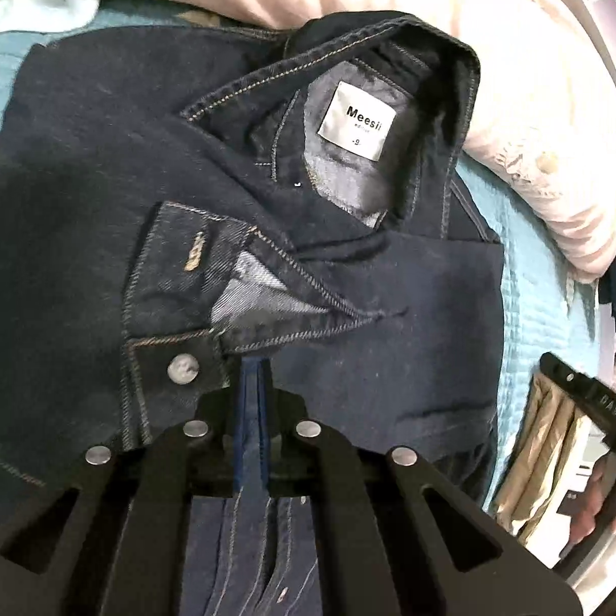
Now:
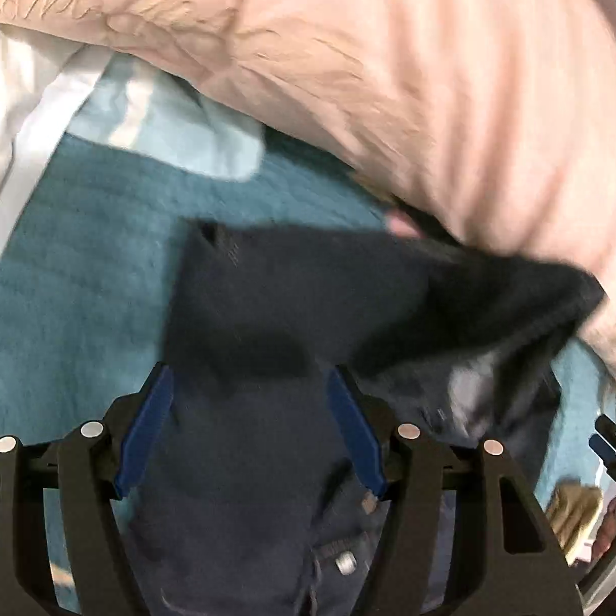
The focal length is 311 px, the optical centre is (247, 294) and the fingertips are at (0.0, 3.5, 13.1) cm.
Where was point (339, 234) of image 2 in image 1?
[143, 27]
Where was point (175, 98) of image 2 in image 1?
out of view
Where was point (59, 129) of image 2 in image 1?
out of view
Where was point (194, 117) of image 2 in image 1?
[56, 3]
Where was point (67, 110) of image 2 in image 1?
out of view
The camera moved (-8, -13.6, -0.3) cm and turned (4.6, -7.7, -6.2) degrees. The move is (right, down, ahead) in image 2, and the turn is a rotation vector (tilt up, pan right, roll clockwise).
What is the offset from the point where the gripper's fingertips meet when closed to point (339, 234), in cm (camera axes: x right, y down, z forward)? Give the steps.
Same point in image 1: (143, 27)
Lens distortion: too large to triangulate
Depth by eye: about 16.3 cm
Right of the camera: about 5.0 cm
Down from the camera: about -3.2 cm
Offset = (right, down, depth) - fingertips = (5.0, -3.2, 16.3) - (0.0, 3.5, 13.1) = (5.0, -6.7, 3.2) cm
If I closed now, would that point be between the fingertips? no
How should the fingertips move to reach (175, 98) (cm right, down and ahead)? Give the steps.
Same point in image 1: out of view, so can't triangulate
Depth by eye: about 16.7 cm
Right of the camera: about -4.6 cm
Down from the camera: about -12.6 cm
Offset = (right, down, depth) - fingertips = (-4.6, -12.6, 16.7) - (0.0, 3.5, 13.1) = (-4.6, -16.1, 3.6) cm
If I closed now, would that point be between the fingertips? no
